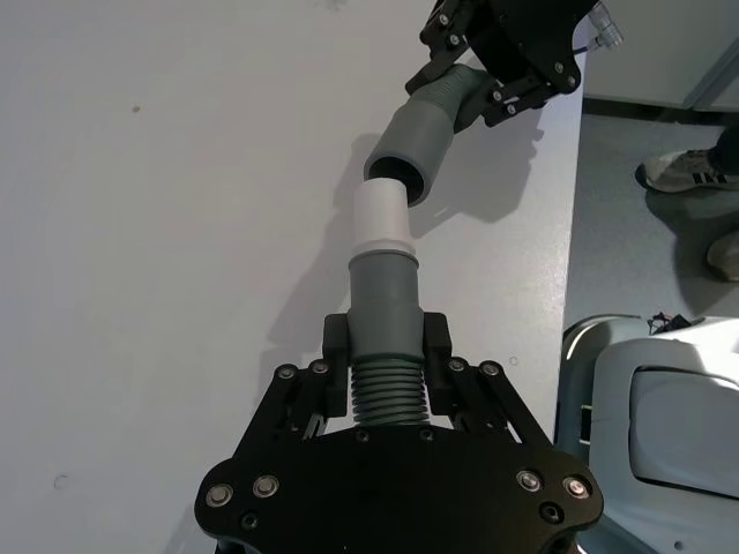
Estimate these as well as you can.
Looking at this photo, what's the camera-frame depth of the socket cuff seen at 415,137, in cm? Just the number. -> 20.7
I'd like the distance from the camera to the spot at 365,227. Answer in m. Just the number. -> 0.178
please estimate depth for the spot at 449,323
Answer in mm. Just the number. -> 279
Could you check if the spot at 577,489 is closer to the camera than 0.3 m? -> yes
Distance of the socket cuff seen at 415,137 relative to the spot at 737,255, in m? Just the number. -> 1.187
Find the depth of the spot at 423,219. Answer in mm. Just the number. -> 298
